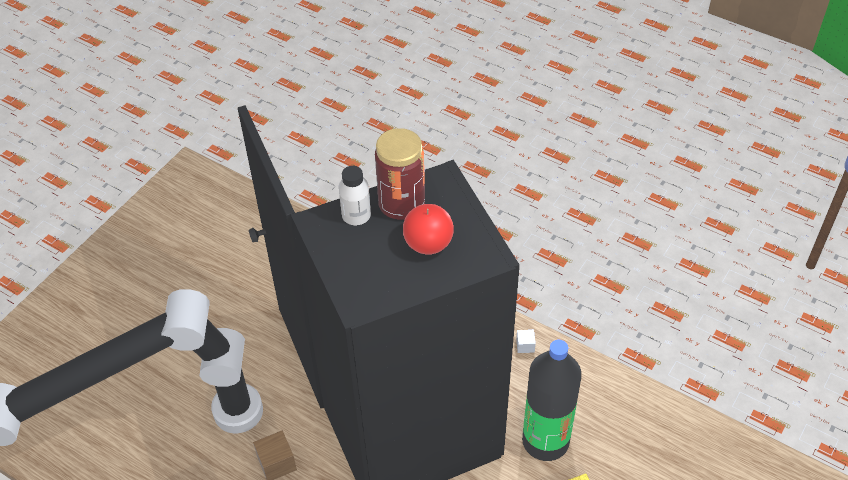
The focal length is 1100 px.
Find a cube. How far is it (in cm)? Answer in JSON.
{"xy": [275, 455], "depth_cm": 196.5}
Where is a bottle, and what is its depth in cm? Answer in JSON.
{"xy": [551, 402], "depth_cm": 185.0}
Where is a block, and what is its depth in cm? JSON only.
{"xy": [525, 341], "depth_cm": 213.6}
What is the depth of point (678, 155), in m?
3.643
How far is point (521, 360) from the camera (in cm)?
214.8
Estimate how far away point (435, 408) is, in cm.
177.6
